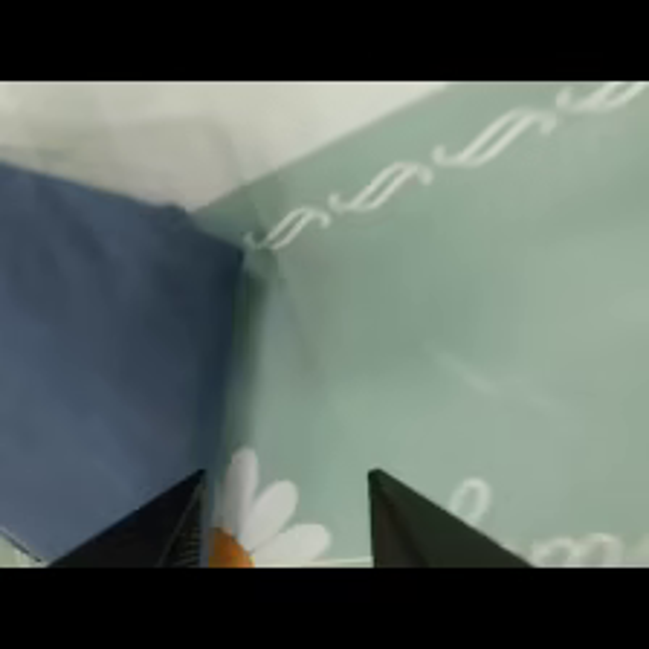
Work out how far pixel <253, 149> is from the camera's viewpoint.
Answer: It's about 23.0 cm away.
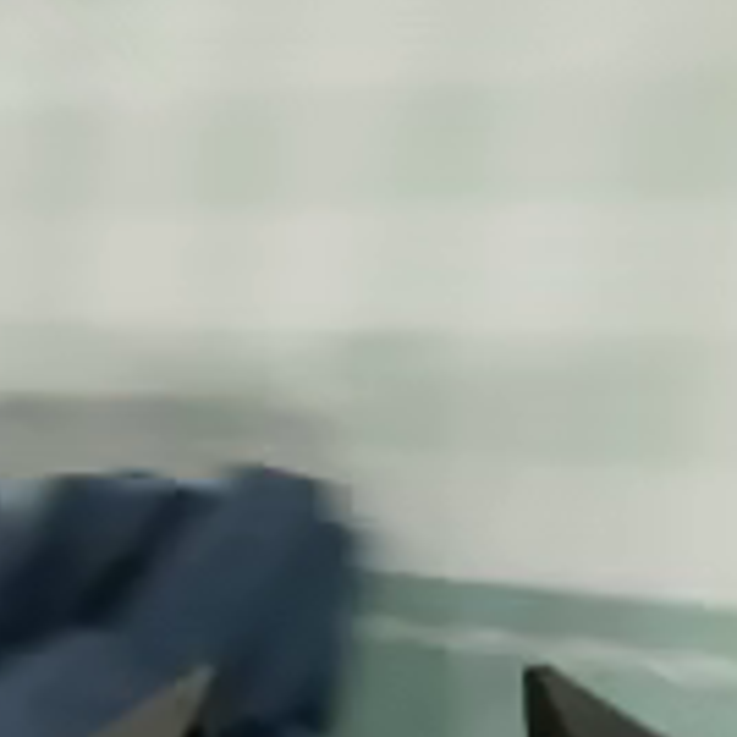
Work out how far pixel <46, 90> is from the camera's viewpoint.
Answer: It's about 50.5 cm away.
